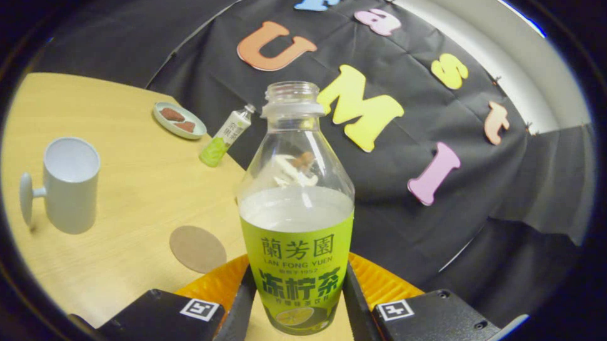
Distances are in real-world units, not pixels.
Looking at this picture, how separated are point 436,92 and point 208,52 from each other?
3.348 feet

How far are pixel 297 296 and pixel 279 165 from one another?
84 mm

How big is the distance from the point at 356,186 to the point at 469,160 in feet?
1.764

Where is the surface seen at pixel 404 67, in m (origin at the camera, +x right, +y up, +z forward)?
(0.426, 0.500, 0.659)

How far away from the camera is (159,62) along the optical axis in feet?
2.069

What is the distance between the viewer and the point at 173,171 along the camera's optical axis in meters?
0.378

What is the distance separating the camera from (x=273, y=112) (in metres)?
0.096

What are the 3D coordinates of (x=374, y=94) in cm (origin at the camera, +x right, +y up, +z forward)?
(27.1, 33.3, 68.2)

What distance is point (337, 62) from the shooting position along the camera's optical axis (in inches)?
26.71

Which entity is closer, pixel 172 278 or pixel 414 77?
pixel 172 278

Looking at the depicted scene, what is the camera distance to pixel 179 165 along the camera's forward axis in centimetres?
41.6

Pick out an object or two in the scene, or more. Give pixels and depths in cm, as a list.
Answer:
- round coaster (197, 248): 26.3 cm
- uncapped tea bottle (295, 209): 8.7 cm

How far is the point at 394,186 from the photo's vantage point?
0.685 m

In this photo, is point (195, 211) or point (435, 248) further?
point (435, 248)

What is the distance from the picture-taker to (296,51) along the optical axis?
675 millimetres

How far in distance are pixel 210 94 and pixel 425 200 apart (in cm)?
97.5

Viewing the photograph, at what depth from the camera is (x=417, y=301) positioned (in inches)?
2.32
